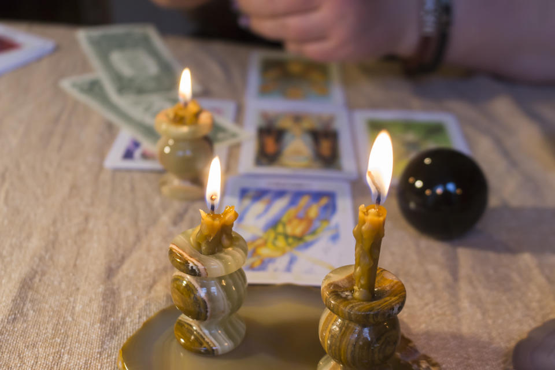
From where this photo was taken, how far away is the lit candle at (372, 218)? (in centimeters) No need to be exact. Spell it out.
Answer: thirty-three centimetres
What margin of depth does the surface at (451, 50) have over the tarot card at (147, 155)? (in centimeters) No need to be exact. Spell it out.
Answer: ten centimetres
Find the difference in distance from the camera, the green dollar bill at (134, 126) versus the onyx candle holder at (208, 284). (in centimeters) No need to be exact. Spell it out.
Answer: nineteen centimetres
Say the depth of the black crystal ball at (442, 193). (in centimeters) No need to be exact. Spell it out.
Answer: forty-five centimetres
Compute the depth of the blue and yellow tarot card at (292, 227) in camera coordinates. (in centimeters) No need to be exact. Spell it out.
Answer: forty-seven centimetres
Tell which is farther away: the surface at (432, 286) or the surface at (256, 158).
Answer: the surface at (256, 158)
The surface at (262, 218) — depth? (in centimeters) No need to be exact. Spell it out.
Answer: forty-eight centimetres
